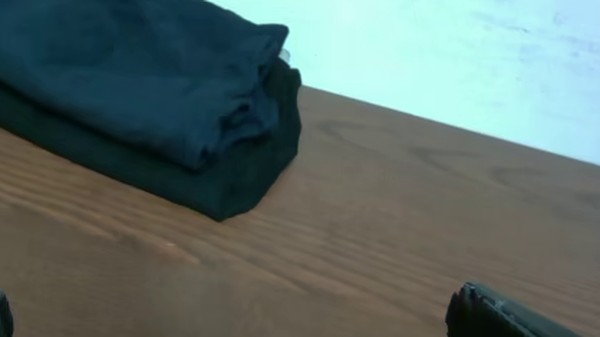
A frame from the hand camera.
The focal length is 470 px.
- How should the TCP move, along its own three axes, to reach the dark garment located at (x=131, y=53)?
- left by 3.7 in, down by 1.7 in, forward by 14.3 in
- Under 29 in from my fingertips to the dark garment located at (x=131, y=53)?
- yes
